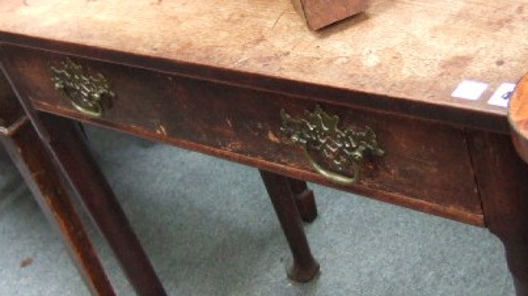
<question>i need the depth for the turned wooden leg at pixel (129, 257)
Options: 1.82m | 12.73m | 3.49m | 6.66m</question>
<answer>1.82m</answer>
<question>how far away is the table apron at pixel (257, 127) from the camera in this shot
Options: 0.75m | 2.38m | 1.34m</question>
<answer>1.34m</answer>
<question>Which is closer to the camera if you compare the brass hardware at pixel (330, 144) and the point at (368, 245)?
Options: the point at (368, 245) | the brass hardware at pixel (330, 144)</question>
<answer>the brass hardware at pixel (330, 144)</answer>
<question>What distance is the point at (177, 283) from the camera at?
Options: 2.33m | 3.53m | 5.34m | 1.54m</question>
<answer>2.33m</answer>
<question>How far does the point at (237, 248) lie from the point of view of this shot?
Options: 2.39m | 1.57m</question>
<answer>2.39m</answer>
<question>The turned wooden leg at pixel (129, 257) is how far from the brass hardware at pixel (330, 144)?
Options: 0.64m | 0.96m</question>
<answer>0.64m</answer>
<question>At what distance from the camera does the point at (214, 102) appear?
Options: 1.36m | 0.62m | 2.99m</question>
<answer>1.36m</answer>
